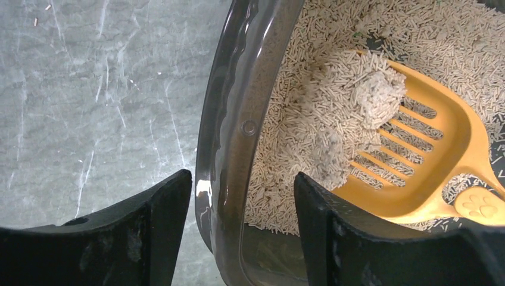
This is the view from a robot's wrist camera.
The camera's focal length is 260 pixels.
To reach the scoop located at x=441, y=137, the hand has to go right.
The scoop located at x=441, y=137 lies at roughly 17.3 cm from the camera.
